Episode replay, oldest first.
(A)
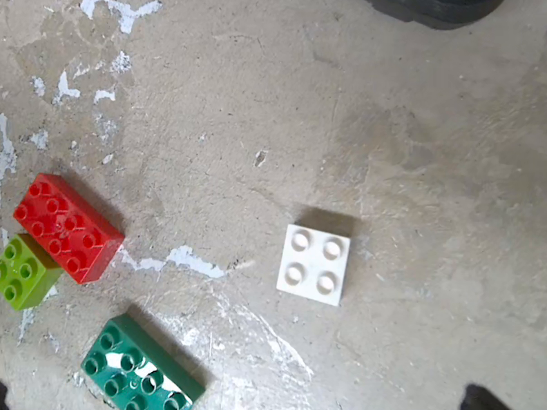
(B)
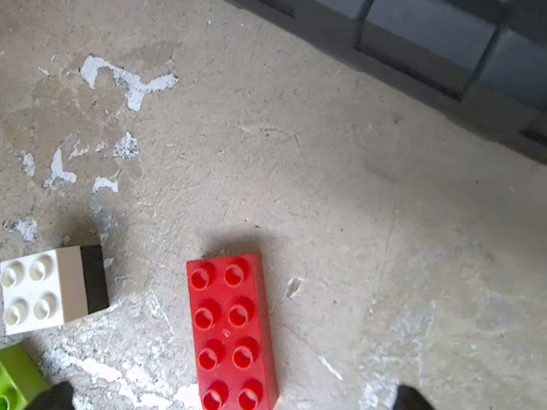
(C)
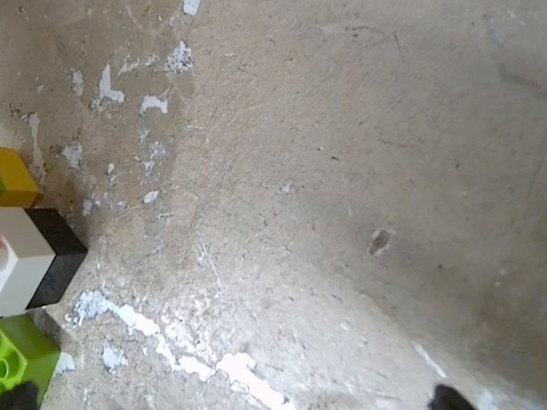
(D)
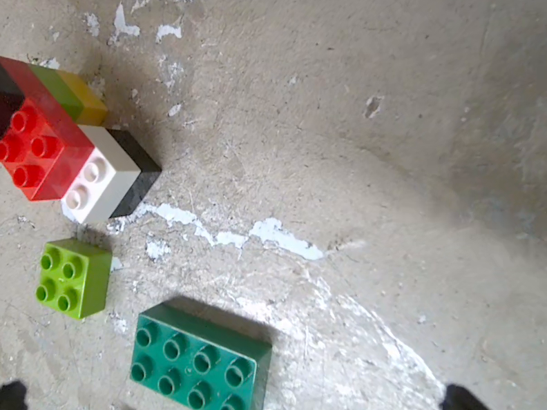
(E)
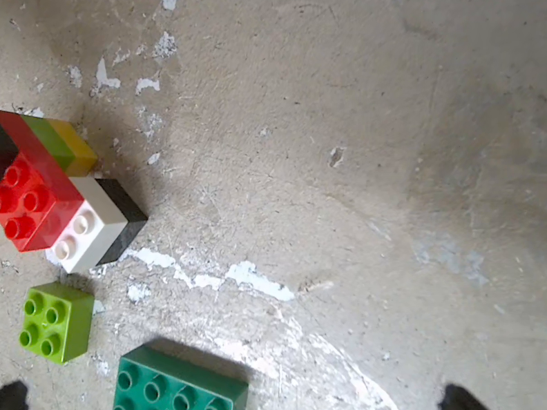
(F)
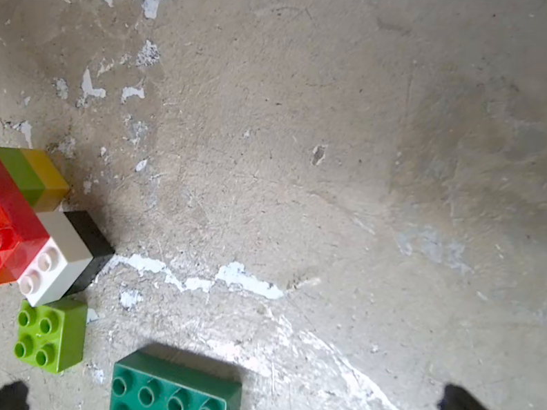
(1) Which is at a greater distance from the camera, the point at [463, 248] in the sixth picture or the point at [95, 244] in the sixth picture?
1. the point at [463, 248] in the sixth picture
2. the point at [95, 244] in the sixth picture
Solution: 2. the point at [95, 244] in the sixth picture
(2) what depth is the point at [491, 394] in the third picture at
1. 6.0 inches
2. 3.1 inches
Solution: 1. 6.0 inches
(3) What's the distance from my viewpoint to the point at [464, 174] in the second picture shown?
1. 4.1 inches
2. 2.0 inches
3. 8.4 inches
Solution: 3. 8.4 inches
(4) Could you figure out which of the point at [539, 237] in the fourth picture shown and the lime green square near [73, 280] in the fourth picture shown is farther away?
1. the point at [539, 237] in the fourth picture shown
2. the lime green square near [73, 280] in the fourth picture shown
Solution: 2. the lime green square near [73, 280] in the fourth picture shown
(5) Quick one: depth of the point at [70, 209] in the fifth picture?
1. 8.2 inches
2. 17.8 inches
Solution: 1. 8.2 inches
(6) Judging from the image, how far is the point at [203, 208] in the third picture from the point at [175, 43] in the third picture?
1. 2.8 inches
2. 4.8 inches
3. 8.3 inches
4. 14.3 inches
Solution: 1. 2.8 inches
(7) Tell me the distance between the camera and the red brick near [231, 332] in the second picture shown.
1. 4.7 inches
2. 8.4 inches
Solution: 2. 8.4 inches
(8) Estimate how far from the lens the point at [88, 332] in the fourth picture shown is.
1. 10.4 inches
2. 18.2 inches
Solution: 1. 10.4 inches
